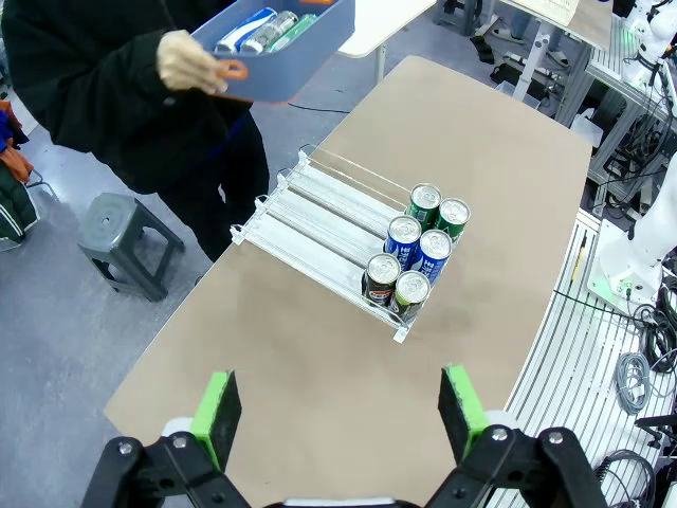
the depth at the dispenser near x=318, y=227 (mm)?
Roughly 741 mm from the viewpoint.

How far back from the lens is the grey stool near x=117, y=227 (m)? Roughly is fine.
Roughly 1.29 m from the viewpoint.

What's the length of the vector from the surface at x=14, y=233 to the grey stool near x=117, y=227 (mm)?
About 927 mm.

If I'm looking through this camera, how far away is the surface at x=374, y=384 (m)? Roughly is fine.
It's about 0.61 m away.

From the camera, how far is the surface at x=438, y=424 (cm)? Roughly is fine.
Depth: 58 cm.

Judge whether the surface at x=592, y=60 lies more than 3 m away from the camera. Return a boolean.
false

